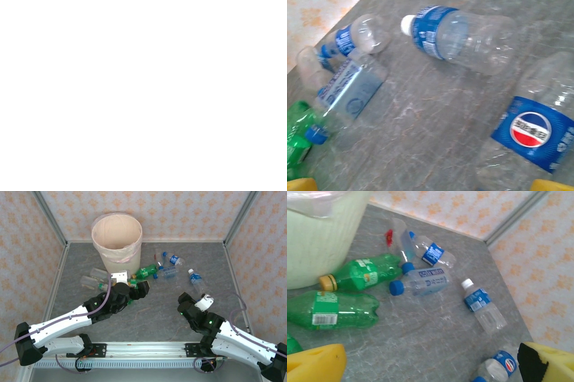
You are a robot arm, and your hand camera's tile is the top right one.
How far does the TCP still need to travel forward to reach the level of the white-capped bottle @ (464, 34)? 16.5 centimeters
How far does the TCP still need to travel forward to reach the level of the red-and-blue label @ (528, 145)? 5.8 centimeters
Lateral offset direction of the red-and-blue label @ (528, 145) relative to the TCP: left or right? right
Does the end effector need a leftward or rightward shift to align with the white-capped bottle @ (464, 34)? right
